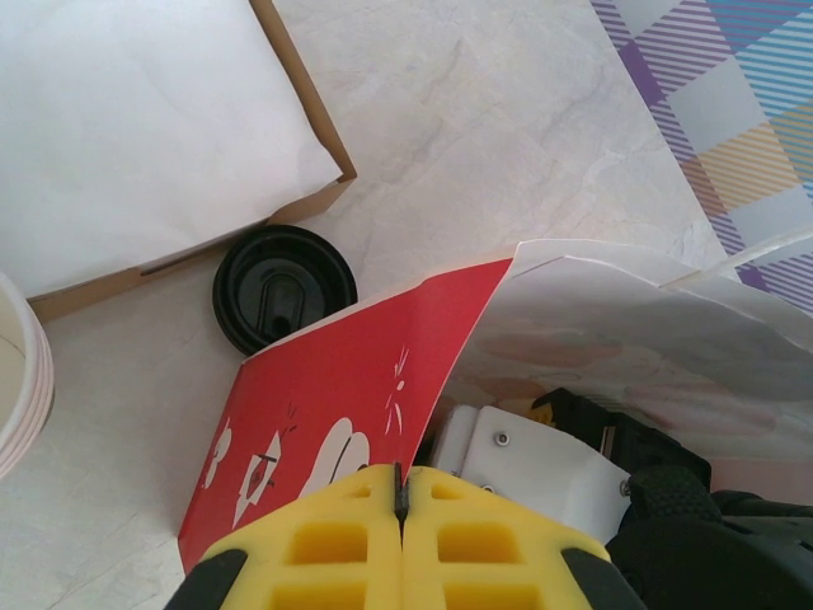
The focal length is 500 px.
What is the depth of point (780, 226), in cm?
63.5
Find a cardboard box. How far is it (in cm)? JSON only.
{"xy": [52, 305], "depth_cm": 25.6}
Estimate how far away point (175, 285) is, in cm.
31.2
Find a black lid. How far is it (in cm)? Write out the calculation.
Pixel: (281, 280)
Endpoints: (214, 311), (337, 250)
Size in pixels = √((337 - 214)² + (311 - 250)²) = 137 px
Real size ≈ 8.9 cm
Depth = focal length · real size / size in pixels = 500 · 8.9 / 137 = 32.5 cm
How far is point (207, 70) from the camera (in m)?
0.307
